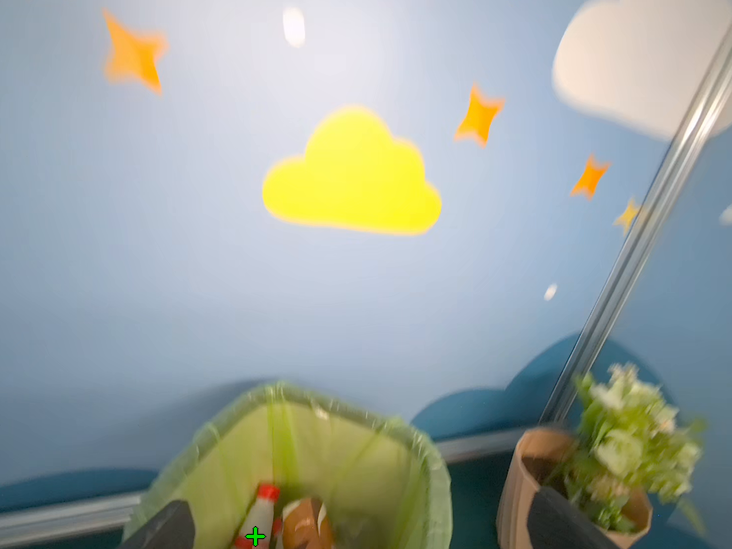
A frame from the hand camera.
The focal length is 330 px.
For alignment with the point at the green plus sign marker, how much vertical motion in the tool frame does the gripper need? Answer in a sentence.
The up/down move of the end effector in its own frame that lines it up with the point at the green plus sign marker is 11.8 in down.

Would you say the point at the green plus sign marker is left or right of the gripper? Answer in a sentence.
With respect to the fingers, the point at the green plus sign marker is located on the left.

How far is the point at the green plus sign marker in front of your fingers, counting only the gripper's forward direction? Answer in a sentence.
The fingertips would draw level with the point at the green plus sign marker after a forward move of 7.2 in.

